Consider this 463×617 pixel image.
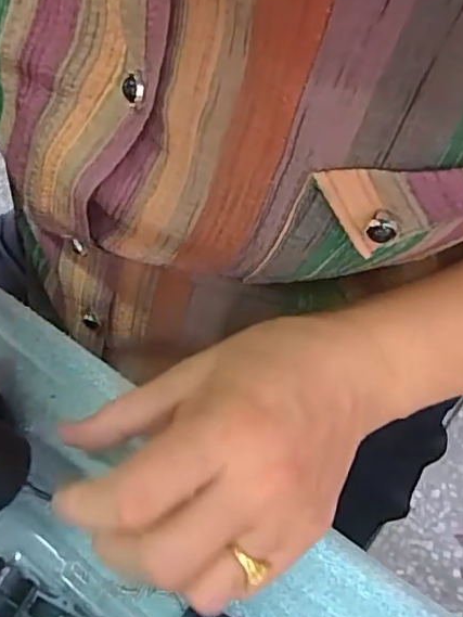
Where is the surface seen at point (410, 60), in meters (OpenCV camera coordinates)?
(0.048, -0.067, 0.171)

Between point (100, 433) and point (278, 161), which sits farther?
point (100, 433)

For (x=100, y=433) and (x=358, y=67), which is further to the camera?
(x=100, y=433)

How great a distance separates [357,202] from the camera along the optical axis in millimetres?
193

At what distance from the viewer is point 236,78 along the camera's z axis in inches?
7.33

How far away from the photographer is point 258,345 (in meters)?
0.24

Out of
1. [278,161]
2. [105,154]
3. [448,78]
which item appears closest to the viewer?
[448,78]

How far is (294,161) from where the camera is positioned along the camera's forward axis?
19.2 centimetres

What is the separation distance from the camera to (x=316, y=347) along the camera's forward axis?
23.4cm

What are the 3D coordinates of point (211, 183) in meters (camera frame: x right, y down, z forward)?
(-0.007, -0.042, 0.211)

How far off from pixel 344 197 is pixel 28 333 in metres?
0.18

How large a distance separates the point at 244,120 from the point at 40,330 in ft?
0.54

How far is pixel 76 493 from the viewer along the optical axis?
20.2 centimetres

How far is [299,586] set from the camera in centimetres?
25.6

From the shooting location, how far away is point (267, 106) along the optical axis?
0.607 ft

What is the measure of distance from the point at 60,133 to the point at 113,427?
0.12 m

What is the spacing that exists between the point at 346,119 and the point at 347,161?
0.01m

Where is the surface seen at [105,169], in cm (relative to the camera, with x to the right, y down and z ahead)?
(-4.6, -5.0, 22.1)

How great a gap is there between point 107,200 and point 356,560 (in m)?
0.18

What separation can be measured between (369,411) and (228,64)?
0.14m

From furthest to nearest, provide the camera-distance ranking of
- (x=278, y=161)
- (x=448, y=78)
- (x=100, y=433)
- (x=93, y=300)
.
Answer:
1. (x=93, y=300)
2. (x=100, y=433)
3. (x=278, y=161)
4. (x=448, y=78)

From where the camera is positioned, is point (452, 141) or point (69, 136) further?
point (69, 136)

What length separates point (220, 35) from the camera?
0.18 meters
